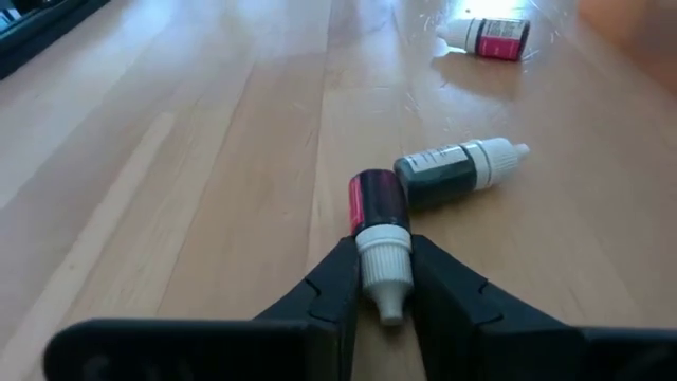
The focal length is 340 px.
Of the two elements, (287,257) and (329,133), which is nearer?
(287,257)

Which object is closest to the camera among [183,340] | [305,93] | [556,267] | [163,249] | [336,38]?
[183,340]

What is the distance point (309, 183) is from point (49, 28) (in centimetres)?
31.4

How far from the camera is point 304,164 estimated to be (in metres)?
0.136

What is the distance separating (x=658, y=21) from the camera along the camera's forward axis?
17.7cm

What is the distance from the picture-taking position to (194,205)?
12.8 cm

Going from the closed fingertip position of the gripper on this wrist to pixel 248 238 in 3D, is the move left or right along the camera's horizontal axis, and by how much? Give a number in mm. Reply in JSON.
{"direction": "left", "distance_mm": 41}

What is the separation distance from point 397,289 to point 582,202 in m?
0.072

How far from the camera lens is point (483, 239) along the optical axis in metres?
0.104

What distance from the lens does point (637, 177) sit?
0.113m

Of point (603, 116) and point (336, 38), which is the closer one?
point (603, 116)

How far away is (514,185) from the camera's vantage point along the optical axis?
116 millimetres

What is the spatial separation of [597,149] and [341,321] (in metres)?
0.119

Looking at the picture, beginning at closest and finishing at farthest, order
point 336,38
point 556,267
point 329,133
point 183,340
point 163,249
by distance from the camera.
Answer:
point 183,340 → point 556,267 → point 163,249 → point 329,133 → point 336,38

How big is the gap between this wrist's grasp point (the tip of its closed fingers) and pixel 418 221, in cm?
1.8

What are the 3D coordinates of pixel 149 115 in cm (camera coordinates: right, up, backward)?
(-9.9, 4.0, -17.6)

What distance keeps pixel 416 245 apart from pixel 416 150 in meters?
0.051

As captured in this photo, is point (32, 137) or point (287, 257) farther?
point (32, 137)

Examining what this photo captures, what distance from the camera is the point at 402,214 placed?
0.316 ft

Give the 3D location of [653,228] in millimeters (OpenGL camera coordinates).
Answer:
(92, -10, -100)

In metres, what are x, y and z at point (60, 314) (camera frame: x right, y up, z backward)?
(-0.086, -0.037, -0.103)

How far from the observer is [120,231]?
124mm

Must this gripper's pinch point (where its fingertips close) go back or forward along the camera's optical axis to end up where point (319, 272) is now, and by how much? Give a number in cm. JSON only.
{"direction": "back", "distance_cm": 3.0}

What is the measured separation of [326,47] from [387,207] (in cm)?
14.2

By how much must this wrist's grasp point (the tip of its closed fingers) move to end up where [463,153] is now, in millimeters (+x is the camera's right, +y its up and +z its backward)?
(30, 32, -2)

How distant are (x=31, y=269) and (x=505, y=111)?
0.617 ft

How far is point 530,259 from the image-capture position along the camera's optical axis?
0.098 meters
